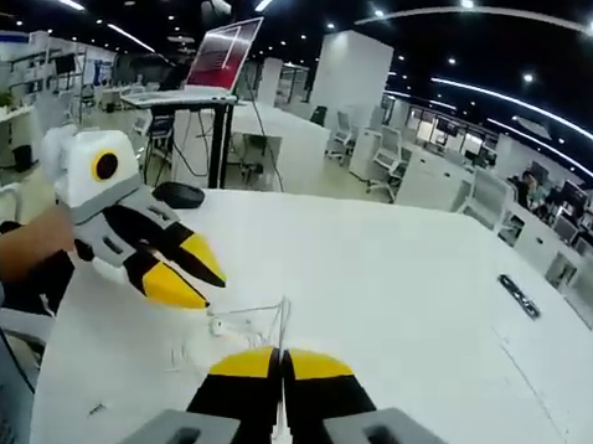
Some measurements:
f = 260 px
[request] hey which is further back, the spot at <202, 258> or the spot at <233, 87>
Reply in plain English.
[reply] It's the spot at <233, 87>.
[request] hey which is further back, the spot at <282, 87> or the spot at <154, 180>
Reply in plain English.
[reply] It's the spot at <282, 87>.
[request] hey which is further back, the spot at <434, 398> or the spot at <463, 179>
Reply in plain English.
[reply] It's the spot at <463, 179>.
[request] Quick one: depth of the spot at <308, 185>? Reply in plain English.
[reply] Depth: 2.25 m.
